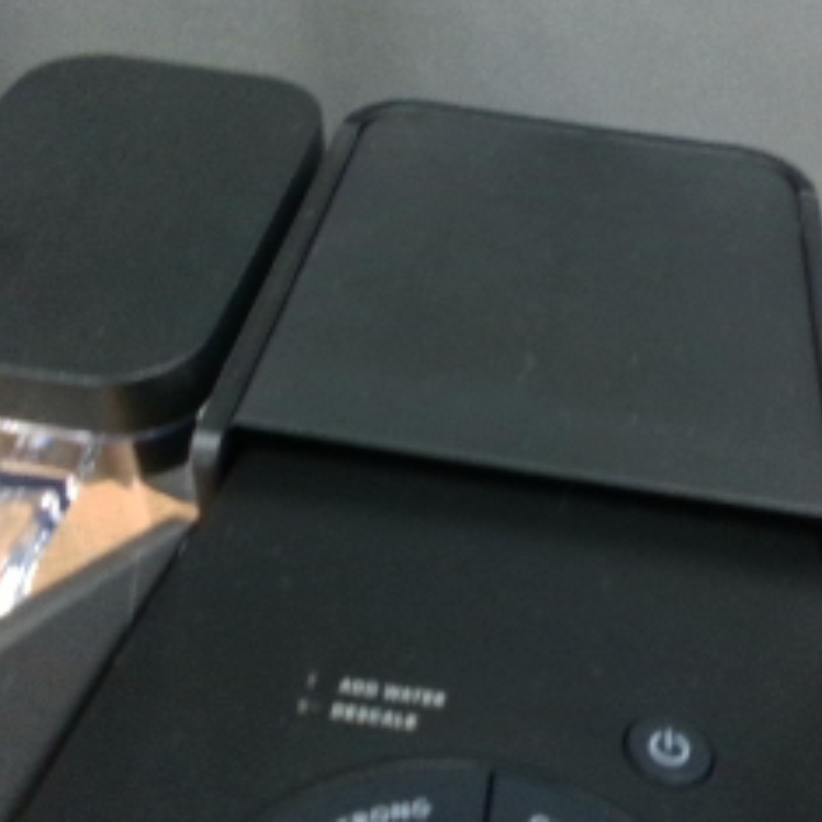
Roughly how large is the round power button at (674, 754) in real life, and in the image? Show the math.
True size ≈ 1.2 cm
Opposite edges: (628, 731), (709, 772)
Size in pixels = √((709 − 628)² + (772 − 731)²) = 91 px
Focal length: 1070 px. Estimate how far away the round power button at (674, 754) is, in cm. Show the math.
Distance = focal length × true size / size in pixels = 1070 × 1.2 / 91 = 14.1 cm
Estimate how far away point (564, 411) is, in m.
0.201
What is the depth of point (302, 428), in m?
0.190
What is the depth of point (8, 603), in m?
0.202
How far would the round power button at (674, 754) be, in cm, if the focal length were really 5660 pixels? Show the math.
Distance = focal length × true size / size in pixels = 5660 × 1.2 / 91 = 74.6 cm
